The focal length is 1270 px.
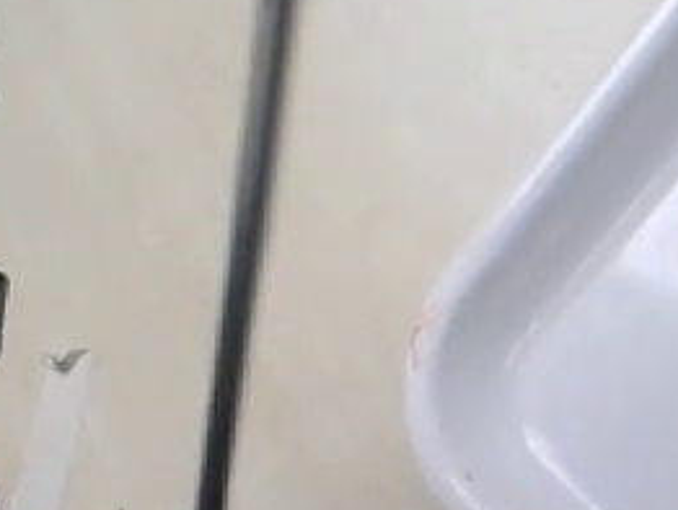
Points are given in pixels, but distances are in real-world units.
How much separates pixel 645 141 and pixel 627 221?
1.4 centimetres

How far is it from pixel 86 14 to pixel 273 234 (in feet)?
0.333

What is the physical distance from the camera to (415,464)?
25.5 centimetres

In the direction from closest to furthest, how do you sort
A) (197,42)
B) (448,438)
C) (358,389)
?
(448,438) < (358,389) < (197,42)

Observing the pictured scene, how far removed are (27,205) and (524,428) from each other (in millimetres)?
172

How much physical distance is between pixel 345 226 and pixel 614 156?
0.211 ft

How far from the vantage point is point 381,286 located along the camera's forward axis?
268 millimetres

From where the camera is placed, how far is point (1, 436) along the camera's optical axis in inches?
13.42

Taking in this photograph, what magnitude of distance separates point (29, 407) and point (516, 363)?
0.491 feet

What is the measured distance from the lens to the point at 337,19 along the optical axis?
0.288 m

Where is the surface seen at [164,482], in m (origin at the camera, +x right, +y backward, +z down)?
(-0.041, -0.298, 0.054)

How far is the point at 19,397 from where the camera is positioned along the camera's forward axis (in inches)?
13.35

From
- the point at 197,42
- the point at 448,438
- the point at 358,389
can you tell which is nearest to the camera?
the point at 448,438

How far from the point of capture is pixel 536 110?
25.2 centimetres

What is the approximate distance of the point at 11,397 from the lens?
341 mm

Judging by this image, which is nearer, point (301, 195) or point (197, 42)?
point (301, 195)

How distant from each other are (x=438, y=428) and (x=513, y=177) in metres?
0.050

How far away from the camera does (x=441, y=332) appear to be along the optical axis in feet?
0.803

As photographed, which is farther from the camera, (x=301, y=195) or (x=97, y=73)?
(x=97, y=73)

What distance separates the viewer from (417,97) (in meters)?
0.271

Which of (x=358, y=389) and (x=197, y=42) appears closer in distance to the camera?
(x=358, y=389)

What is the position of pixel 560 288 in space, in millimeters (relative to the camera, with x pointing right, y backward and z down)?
(40, -240, 6)

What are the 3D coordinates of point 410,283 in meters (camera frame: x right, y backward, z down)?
(0.014, -0.263, 0.006)
